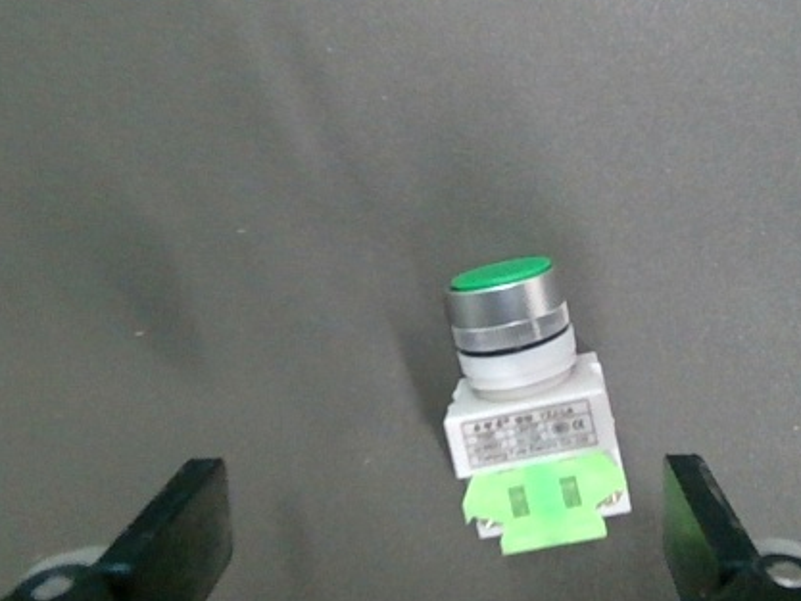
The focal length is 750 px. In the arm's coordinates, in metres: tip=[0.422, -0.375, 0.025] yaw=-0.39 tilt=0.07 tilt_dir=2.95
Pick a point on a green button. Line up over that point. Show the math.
Green button: at (523, 392)
Going straight down, the gripper lands at: (450, 500)
Gap right in the picture ≈ 0.016 m
Gap up in the picture ≈ 0.024 m
Picture right, in the arm's axes = (cos(yaw), sin(yaw)) = (cos(-0.39), sin(-0.39)) = (0.925, -0.380)
Picture up, in the arm's axes = (-sin(yaw), cos(yaw)) = (0.380, 0.925)
Move = gap right × picture right + gap up × picture up = 0.016 × (0.925, -0.380) + 0.024 × (0.380, 0.925) = (0.024, 0.016) m
Target = tip + move = (0.422, -0.375) + (0.024, 0.016) = (0.446, -0.359) m
Distance to move = √(0.024² + 0.016²) = 0.029 m
Lined up before the move (within 0.02 m)? 0.029 ≥ 0.02, so no
